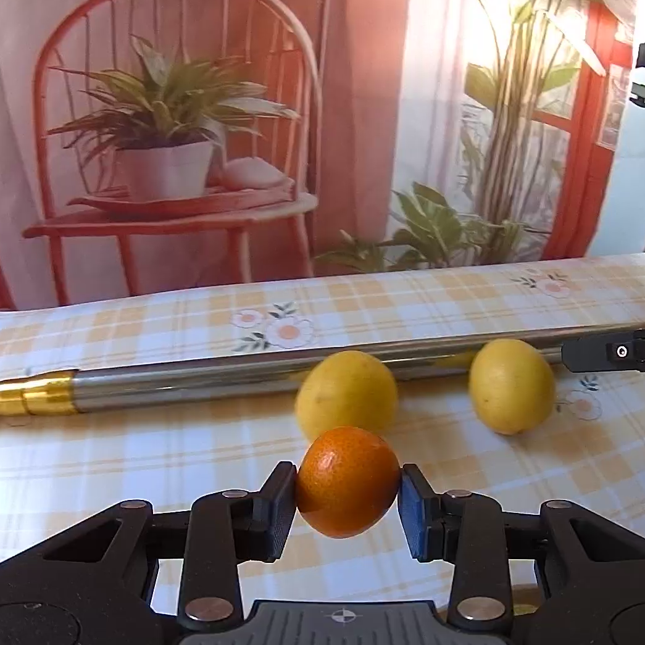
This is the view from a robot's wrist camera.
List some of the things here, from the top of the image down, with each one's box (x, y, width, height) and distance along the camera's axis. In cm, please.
green potted plant: [49, 36, 248, 165]; 52.9 cm
green potted plant: [317, 182, 207, 91]; 70.9 cm

